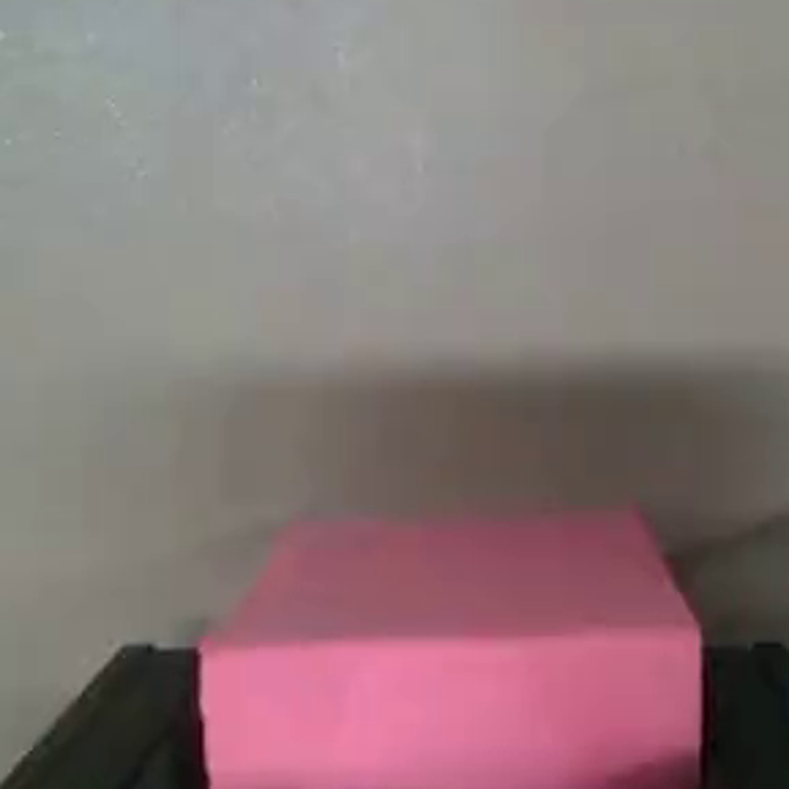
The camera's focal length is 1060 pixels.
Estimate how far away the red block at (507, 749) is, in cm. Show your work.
Physical span ≈ 5.4 cm
Endpoints: (209, 753), (697, 748)
Span in the image = √((697 − 209)² + (753 − 748)²) = 488 px
Distance from the camera = focal length × physical span ÷ span in the image = 1060 × 5.4 ÷ 488 = 11.7 cm
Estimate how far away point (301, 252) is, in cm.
17.6
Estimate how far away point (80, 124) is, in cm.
17.2
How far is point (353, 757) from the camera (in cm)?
11.7
